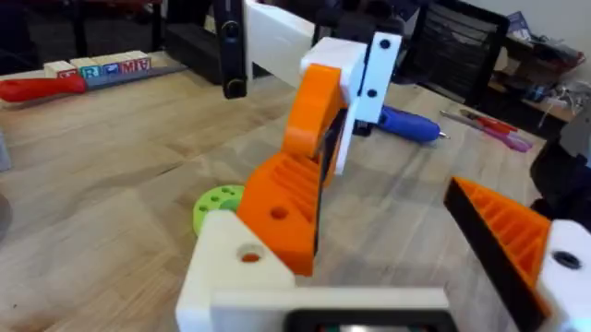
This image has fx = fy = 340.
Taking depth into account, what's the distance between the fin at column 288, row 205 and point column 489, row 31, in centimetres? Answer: Straight line: 178.4 cm.
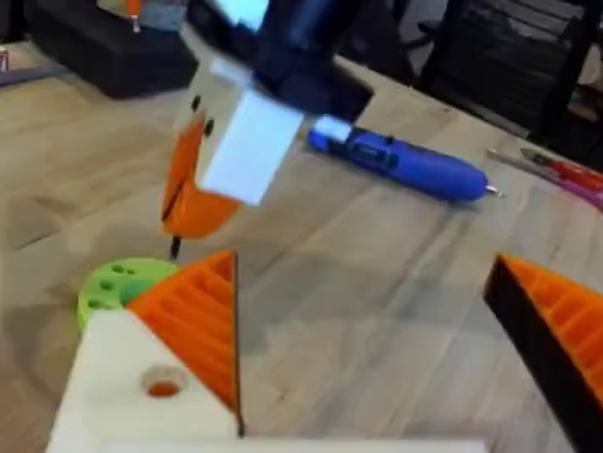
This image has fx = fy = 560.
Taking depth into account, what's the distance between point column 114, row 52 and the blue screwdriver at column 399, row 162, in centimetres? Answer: Straight line: 33.1 cm.
